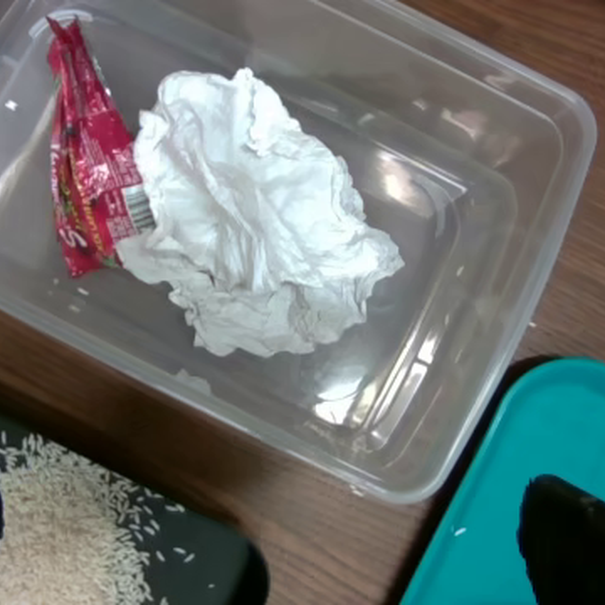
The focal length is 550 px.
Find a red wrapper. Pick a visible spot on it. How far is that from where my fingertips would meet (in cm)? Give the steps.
Where the fingertips would meet: pixel (255, 497), depth ≈ 9.5 cm
Red wrapper: pixel (101, 202), depth ≈ 30.0 cm
Ahead = object depth - fingertip depth = 30.0 - 9.5 = 20.5 cm
Right of the fingertips ≈ -8.7 cm
Down from the fingertips ≈ -8.9 cm
Total distance = √(ahead² + right² + down²) = √(20.5² + (-8.7)² + (-8.9)²) = 24.0 cm
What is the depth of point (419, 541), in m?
0.309
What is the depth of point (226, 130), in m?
0.303
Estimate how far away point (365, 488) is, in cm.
21.0
